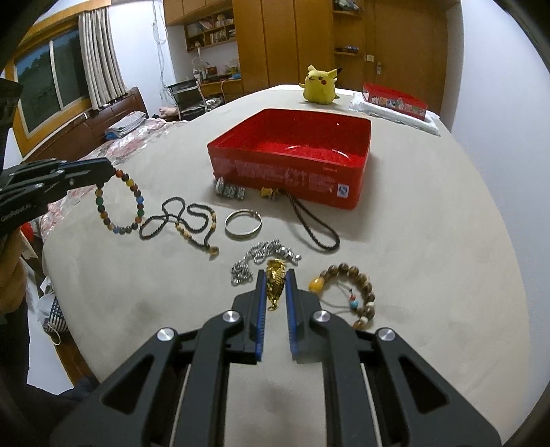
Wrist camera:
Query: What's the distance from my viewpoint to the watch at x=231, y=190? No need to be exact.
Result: 32 cm
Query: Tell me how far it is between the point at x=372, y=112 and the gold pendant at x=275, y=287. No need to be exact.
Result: 74 cm
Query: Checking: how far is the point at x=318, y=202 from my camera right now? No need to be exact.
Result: 29 cm
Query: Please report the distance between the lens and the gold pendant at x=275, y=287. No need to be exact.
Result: 12 cm
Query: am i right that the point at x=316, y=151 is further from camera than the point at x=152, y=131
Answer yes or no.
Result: No
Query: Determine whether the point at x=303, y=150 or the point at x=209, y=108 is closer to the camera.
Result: The point at x=303, y=150
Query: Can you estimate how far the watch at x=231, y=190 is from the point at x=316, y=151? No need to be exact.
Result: 20 cm
